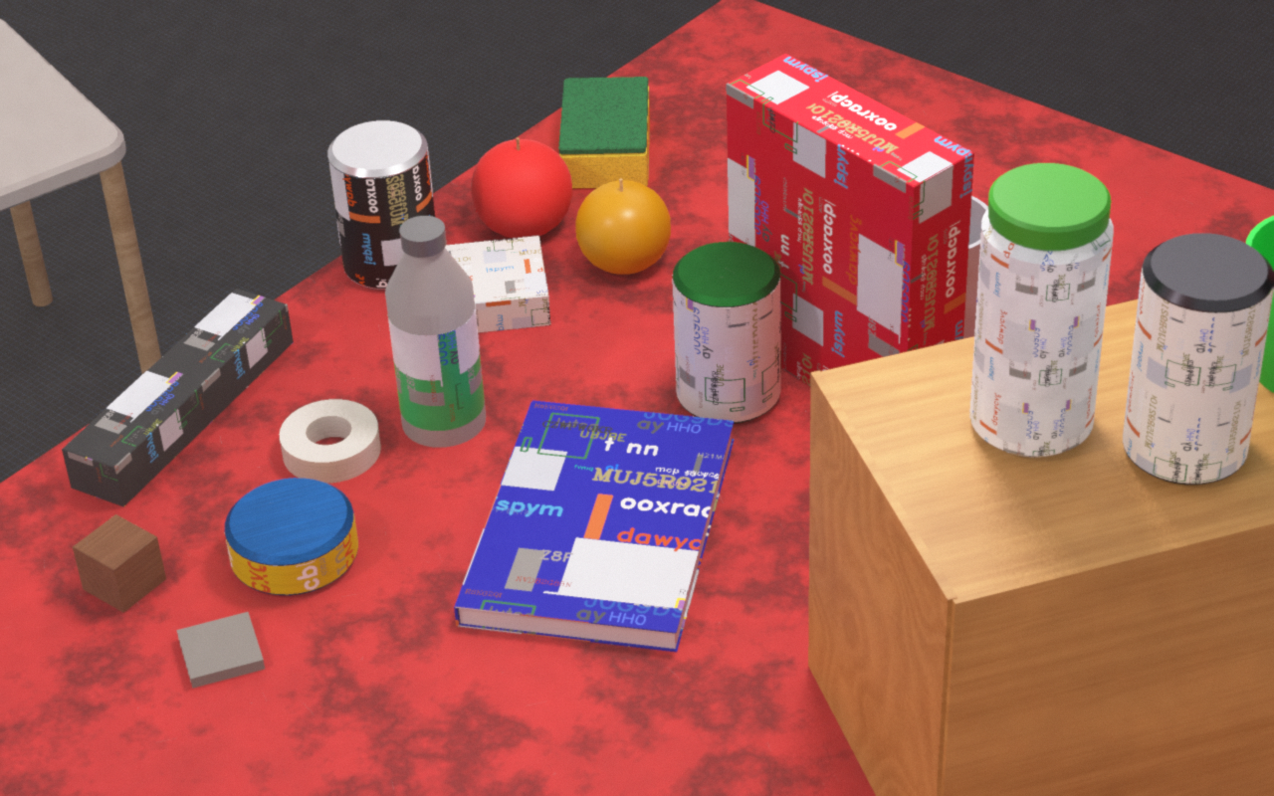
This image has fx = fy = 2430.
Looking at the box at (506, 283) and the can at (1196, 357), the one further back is the box.
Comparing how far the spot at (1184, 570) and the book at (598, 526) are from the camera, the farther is the book at (598, 526).
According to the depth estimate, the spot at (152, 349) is 3.1 m from the camera.
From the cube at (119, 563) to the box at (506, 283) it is 0.4 m.
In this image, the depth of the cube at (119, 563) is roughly 1.6 m.
